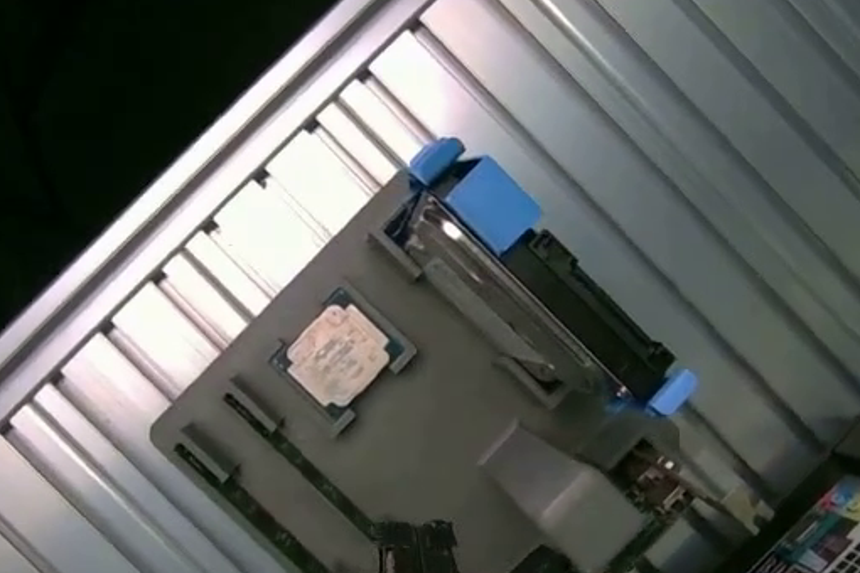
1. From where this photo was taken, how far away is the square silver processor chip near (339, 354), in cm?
34.6 cm.
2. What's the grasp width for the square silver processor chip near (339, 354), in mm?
49 mm.
